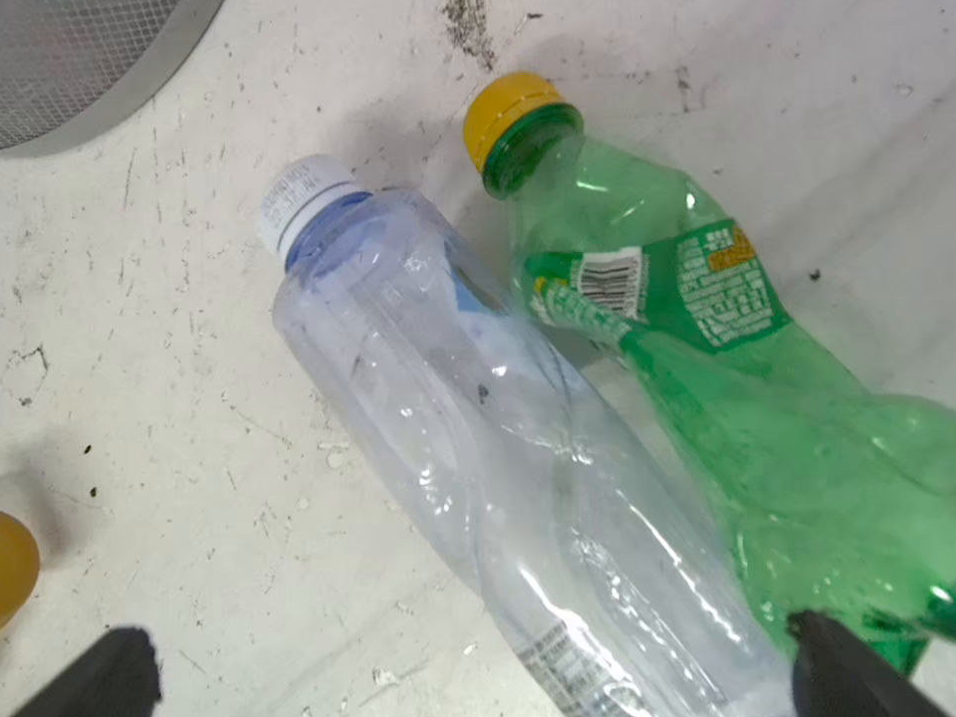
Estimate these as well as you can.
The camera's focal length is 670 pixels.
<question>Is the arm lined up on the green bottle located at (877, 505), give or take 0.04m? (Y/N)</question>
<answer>N</answer>
